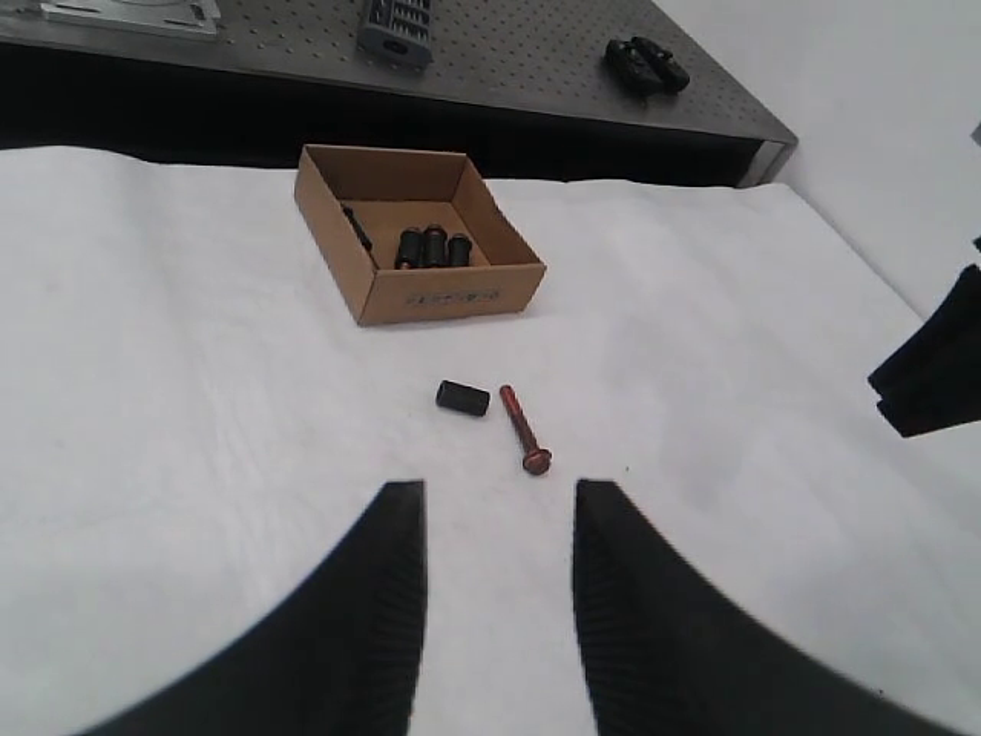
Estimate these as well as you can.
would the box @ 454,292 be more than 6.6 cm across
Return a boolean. True
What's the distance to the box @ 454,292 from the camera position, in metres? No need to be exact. It's 0.54 m away.
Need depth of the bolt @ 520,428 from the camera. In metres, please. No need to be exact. Around 0.50 m.
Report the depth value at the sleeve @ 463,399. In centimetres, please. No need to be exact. That's 50 cm.
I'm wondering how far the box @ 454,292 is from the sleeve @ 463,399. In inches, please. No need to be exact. About 3 in.
